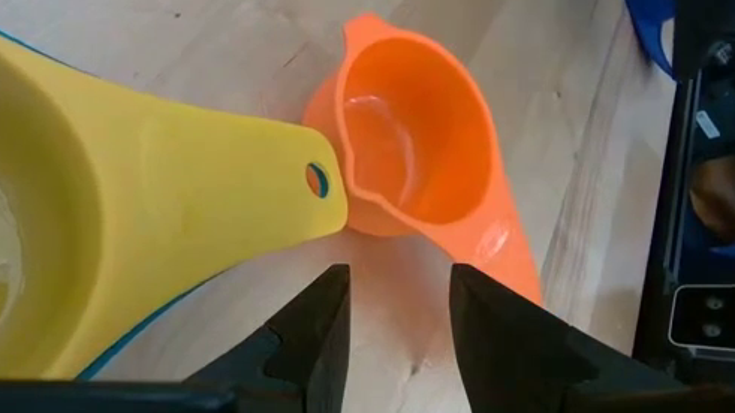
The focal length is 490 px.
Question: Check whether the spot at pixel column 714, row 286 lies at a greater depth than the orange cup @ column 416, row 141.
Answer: yep

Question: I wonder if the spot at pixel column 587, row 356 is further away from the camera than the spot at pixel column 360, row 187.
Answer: nope

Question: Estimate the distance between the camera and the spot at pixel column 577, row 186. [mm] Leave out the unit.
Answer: 294

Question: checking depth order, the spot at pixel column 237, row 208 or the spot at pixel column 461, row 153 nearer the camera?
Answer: spot at pixel column 237, row 208

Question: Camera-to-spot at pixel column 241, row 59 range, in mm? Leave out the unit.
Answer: 174

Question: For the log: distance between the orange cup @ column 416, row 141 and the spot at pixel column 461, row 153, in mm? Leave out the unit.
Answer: 22

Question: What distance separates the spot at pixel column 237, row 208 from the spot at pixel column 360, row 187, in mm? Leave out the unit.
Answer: 47

